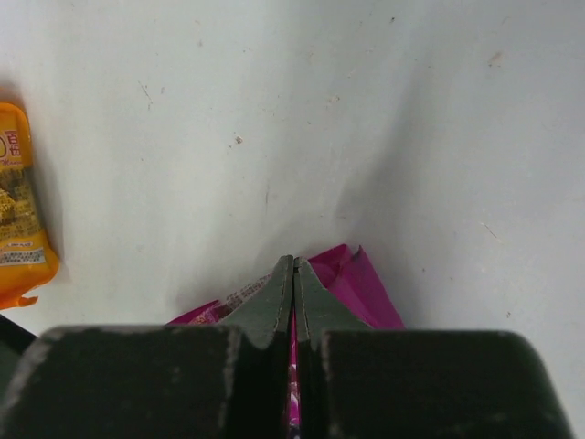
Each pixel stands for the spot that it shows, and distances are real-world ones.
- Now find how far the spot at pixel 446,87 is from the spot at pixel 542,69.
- Around 4 centimeters
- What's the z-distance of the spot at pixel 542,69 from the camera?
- Around 15 centimeters
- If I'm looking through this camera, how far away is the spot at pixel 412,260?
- Around 19 centimeters
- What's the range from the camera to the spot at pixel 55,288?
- Around 31 centimeters
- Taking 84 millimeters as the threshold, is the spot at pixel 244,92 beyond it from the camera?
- Yes
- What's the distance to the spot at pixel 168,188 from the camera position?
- Around 24 centimeters
